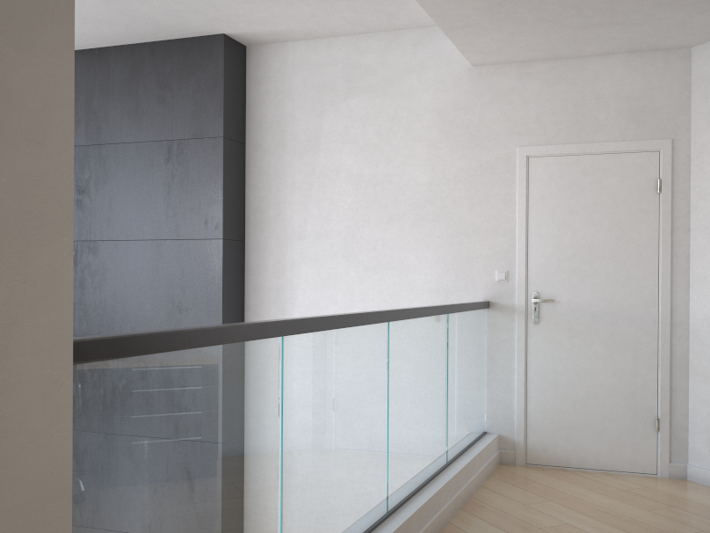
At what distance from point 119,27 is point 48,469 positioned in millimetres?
4803

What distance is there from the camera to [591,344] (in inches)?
196

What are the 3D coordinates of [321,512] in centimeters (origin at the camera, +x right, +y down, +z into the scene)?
(-12, 86, 272)

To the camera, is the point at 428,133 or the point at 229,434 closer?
the point at 229,434

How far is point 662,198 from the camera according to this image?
485cm

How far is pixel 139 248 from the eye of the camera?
5920 millimetres

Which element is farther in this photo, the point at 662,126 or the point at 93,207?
the point at 93,207

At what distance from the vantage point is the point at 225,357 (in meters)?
2.13

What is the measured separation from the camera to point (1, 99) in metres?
1.31

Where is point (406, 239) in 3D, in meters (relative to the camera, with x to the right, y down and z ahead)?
(0.36, -0.19, 5.48)

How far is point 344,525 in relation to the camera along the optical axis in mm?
2917

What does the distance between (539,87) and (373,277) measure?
172 centimetres

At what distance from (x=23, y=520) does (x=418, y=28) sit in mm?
4742

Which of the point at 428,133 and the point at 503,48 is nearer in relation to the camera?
the point at 503,48

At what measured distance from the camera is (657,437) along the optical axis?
4.83 meters

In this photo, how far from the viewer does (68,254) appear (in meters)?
1.45

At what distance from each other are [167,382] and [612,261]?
374 cm

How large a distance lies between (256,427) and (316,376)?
44 cm

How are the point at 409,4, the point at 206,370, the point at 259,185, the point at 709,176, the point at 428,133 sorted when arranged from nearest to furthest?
the point at 206,370
the point at 709,176
the point at 409,4
the point at 428,133
the point at 259,185

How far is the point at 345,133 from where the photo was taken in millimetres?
5669

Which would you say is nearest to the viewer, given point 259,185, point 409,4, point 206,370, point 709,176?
point 206,370

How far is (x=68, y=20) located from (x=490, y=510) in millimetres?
3425

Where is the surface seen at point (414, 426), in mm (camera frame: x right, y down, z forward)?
(286, 769, 3731)
